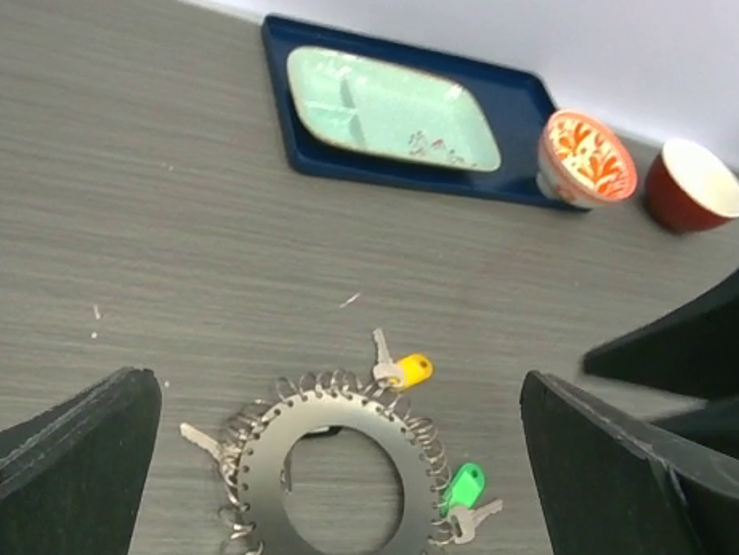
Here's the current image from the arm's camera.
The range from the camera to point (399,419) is 44.8 cm.
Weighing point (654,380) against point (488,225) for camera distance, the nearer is point (654,380).
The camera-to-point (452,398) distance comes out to 48.0 cm.
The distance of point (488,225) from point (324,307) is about 21.5 cm.
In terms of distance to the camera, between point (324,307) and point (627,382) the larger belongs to point (324,307).
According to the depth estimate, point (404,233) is 56.1 cm from the camera.
